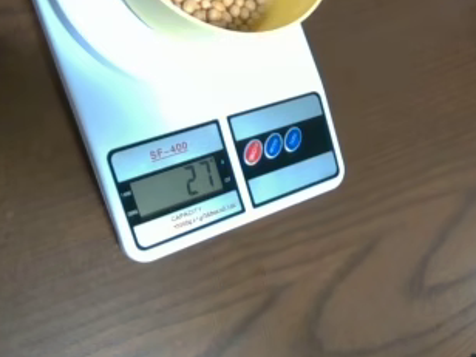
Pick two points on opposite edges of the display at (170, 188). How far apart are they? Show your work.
Physical size ≈ 5.0 cm
Opposite edges: (137, 200), (219, 171)
Size in pixels = √((219 − 137)² + (200 − 171)²) = 87 px
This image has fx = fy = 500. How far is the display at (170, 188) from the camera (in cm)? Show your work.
Depth = focal length × physical size / size in pixels = 500 × 5.0 / 87 = 28.7 cm
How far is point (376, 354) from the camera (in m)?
0.34
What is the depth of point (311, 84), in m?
0.31
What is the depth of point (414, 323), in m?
0.35
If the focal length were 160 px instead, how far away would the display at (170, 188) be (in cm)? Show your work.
Depth = focal length × physical size / size in pixels = 160 × 5.0 / 87 = 9.2 cm
